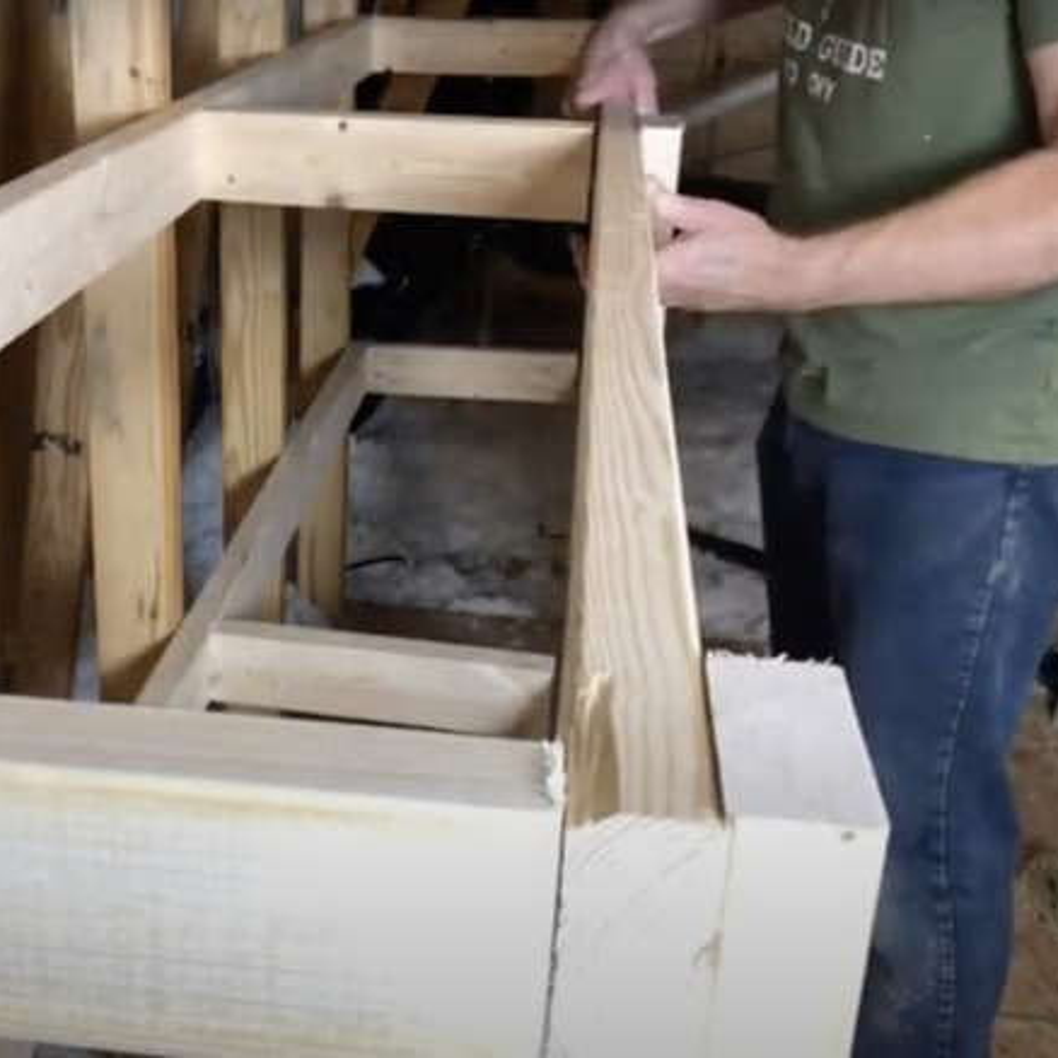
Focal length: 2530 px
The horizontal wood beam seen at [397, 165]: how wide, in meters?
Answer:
0.08 m
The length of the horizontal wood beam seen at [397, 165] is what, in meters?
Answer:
0.32 m
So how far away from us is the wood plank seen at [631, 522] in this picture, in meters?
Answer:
1.40 m
